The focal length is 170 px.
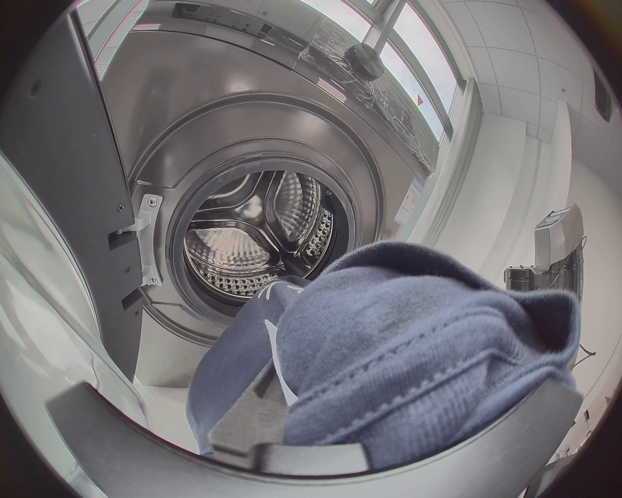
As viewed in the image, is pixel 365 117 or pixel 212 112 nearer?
pixel 212 112

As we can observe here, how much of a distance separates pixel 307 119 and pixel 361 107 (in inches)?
3.30

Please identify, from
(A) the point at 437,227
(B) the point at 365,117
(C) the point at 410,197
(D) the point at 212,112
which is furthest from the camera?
(A) the point at 437,227

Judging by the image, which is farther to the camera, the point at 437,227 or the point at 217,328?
the point at 437,227

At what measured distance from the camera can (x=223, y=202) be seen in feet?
1.40

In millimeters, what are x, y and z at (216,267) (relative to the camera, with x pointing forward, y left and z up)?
(506, 309, -63)

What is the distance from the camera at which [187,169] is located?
0.490 feet

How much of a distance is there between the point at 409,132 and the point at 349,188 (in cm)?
16.3

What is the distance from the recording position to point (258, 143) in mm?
172

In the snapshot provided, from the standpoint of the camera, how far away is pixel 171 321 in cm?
22.2

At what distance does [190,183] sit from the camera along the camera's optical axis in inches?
6.18

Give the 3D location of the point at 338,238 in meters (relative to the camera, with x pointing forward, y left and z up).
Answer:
(0.340, -0.056, 0.021)

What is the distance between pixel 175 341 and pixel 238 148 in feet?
1.11

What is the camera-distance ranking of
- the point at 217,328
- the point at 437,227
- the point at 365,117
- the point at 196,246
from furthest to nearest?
the point at 437,227, the point at 196,246, the point at 217,328, the point at 365,117

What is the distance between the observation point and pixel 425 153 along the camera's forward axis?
28.2 cm

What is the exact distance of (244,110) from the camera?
144 mm

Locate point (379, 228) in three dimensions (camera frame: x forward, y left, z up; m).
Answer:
(0.339, -0.144, 0.042)

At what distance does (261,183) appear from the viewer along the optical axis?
44.8cm

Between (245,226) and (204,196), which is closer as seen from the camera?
(204,196)

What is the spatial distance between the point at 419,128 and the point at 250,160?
1.053 feet

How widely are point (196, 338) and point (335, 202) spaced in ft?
1.18

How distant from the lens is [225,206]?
436 mm

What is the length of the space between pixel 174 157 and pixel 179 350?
1.099 feet
